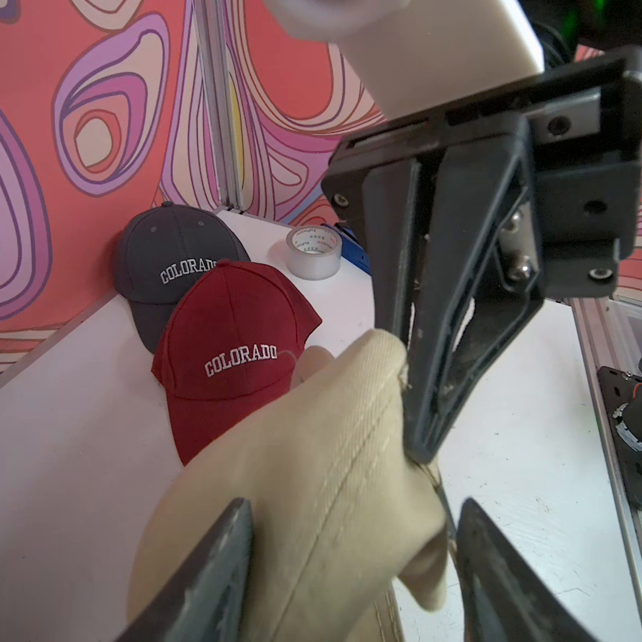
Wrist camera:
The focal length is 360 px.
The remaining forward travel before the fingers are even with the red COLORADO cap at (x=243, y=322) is 29 centimetres.
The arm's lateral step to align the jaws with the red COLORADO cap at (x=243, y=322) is 12 centimetres to the left.
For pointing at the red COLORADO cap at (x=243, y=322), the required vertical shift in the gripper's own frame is down.
